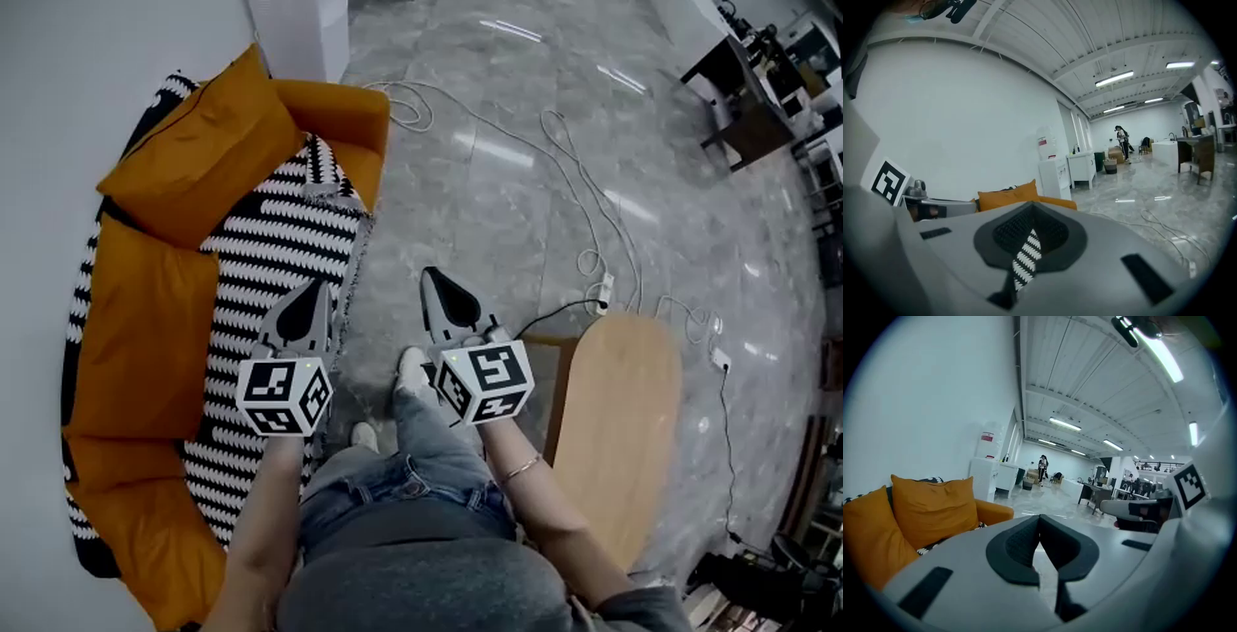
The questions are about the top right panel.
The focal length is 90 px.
estimated depth of the spot at pixel (1102,170) (meters)	2.85
the spot at pixel (1089,95) depth value (meters)	3.00
the spot at pixel (1107,206) depth from viewpoint (meters)	1.09
